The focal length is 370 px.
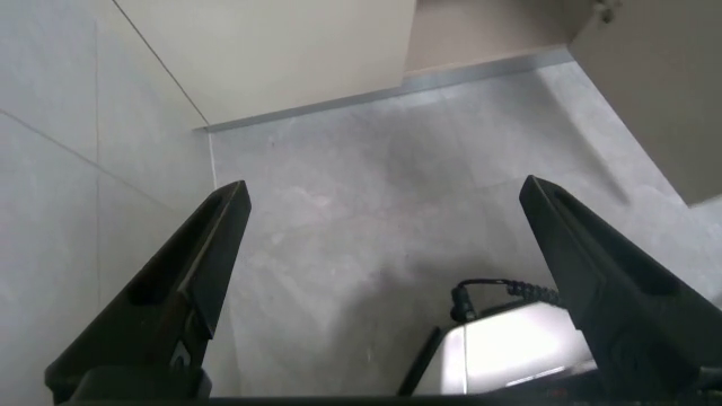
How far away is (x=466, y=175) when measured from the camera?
2.647 ft

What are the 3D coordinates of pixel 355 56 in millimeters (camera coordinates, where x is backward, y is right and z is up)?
(-635, -11, 259)

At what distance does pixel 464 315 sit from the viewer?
1.705 ft

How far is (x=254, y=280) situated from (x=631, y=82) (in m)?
0.795

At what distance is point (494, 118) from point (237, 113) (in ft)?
1.846

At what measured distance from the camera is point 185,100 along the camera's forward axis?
0.629 metres

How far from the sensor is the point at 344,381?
67.7 centimetres

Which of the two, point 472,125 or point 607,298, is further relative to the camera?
point 472,125

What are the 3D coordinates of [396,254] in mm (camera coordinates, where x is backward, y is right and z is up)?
(-752, 70, -96)

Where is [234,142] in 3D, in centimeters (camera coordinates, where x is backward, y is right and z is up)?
(-82.0, -28.5, 14.4)

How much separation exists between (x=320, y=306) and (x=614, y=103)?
691 mm

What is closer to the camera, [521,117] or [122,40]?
[122,40]

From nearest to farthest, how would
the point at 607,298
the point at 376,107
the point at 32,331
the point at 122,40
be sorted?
the point at 607,298 → the point at 32,331 → the point at 122,40 → the point at 376,107

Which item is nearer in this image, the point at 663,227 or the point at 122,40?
the point at 122,40

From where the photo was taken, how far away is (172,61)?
535 mm

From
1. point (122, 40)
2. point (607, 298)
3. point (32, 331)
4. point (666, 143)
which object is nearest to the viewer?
point (607, 298)

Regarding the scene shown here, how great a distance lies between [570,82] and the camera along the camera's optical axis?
34.53 inches

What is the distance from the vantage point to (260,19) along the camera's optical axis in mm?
507

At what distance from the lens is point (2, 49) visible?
0.294 m

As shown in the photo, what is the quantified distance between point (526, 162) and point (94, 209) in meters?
0.783

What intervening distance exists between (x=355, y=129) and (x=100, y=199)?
1.793ft

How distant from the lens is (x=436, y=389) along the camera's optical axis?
1.519ft

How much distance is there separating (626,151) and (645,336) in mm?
934
